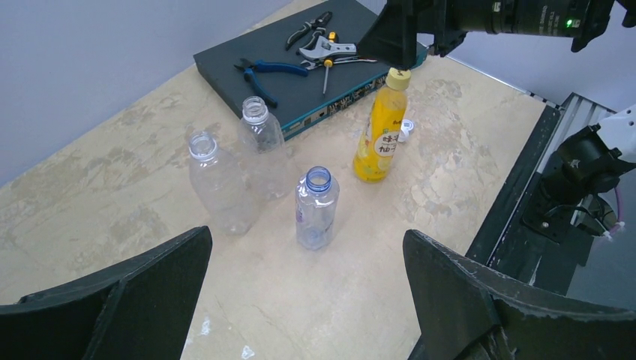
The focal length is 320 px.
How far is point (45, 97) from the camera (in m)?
0.548
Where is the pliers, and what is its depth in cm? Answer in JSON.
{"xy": [248, 67], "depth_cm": 66.2}
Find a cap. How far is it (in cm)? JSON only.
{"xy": [398, 78], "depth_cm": 42.2}
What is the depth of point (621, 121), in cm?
44.1
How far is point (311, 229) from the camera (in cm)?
45.3
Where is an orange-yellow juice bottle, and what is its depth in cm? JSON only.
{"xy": [378, 139], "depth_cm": 49.7}
